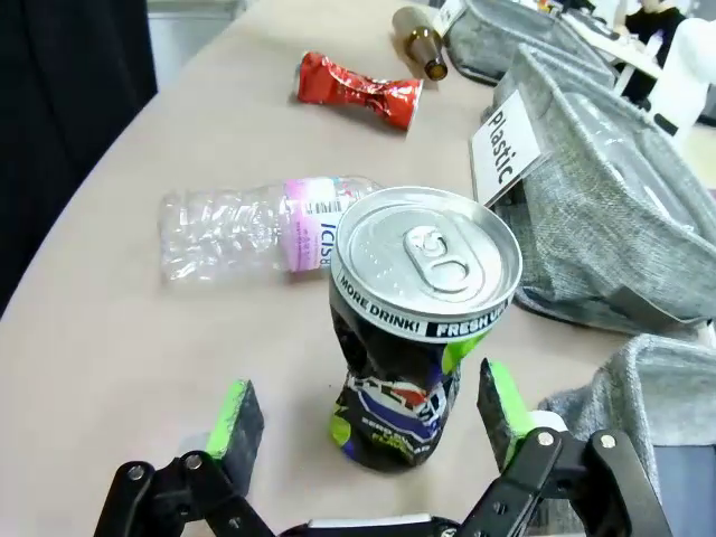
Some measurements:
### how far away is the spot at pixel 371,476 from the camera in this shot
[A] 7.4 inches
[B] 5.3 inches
A

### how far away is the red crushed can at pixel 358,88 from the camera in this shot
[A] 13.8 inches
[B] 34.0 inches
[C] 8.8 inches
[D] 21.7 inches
A

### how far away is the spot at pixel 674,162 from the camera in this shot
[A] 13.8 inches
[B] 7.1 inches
A

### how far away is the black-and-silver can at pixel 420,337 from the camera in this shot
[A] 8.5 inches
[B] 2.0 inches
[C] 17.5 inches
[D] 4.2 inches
D

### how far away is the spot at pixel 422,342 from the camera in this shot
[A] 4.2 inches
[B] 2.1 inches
A

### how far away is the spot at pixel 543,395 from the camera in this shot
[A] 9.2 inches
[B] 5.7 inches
A

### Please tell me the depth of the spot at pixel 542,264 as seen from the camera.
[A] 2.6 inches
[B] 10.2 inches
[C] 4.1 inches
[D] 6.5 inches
B

